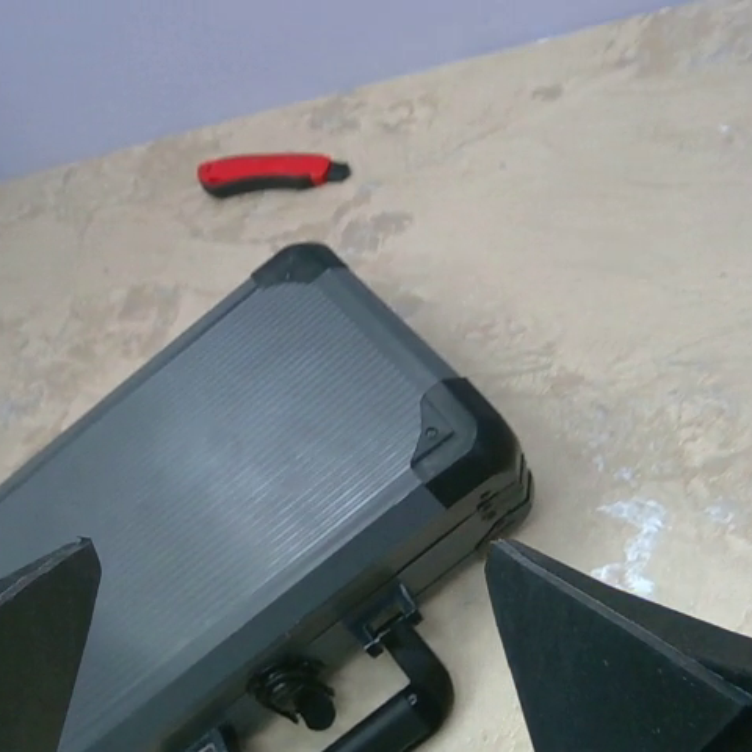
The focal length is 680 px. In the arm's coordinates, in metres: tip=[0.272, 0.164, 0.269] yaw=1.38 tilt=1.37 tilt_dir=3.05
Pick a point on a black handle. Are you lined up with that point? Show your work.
Black handle: pixel (408, 716)
Spot straight below the gripper: (523, 719)
Offset right in the picture ≈ -0.053 m
Offset up in the picture ≈ 0.003 m
Picture right, in the arm's axes = (cos(yaw), sin(yaw)) = (cos(1.38), sin(1.38)) = (0.190, 0.982)
Picture up, in the arm's axes = (-sin(yaw), cos(yaw)) = (-0.982, 0.190)
Move = offset right · picture right + offset up · picture up = -0.053 · (0.190, 0.982) + 0.003 · (-0.982, 0.190) = (-0.013, -0.051) m
New position = tip + move = (0.272, 0.164) + (-0.013, -0.051) = (0.259, 0.113) m
Length of the move = √((-0.013)² + (-0.051)²) = 0.053 m
Lined up (within 0.02 m)? 0.053 ≥ 0.02, so no
